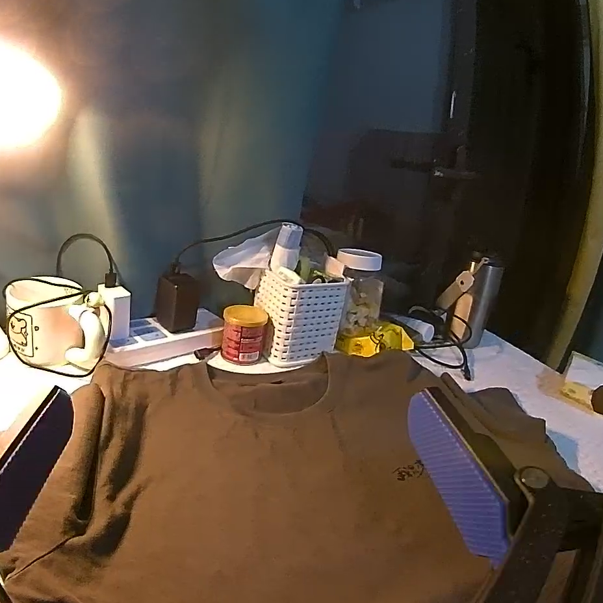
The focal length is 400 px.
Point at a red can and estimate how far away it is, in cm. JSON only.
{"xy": [245, 334], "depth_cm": 49.1}
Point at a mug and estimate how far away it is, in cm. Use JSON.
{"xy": [50, 321], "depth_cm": 40.3}
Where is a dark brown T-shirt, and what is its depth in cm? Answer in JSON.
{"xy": [245, 497], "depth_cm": 28.7}
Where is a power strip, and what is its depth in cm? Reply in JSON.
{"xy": [167, 344], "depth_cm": 48.2}
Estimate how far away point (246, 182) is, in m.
0.486
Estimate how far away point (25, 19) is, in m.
0.301
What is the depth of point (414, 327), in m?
0.607
